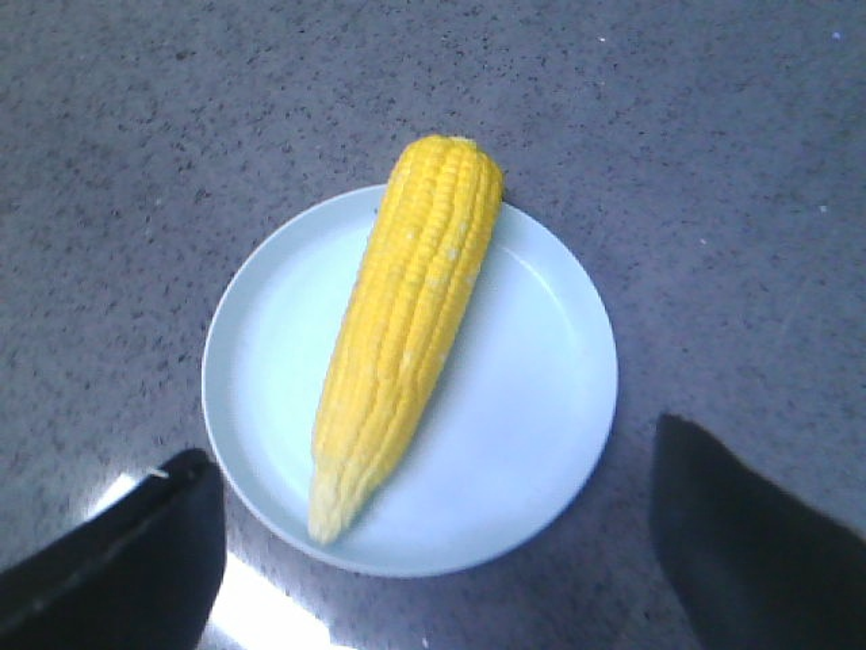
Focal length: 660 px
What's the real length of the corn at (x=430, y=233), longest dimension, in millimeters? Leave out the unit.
178
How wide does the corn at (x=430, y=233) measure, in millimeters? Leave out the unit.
45
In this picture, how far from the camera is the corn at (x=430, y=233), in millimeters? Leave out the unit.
275
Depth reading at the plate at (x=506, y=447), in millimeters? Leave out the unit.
299
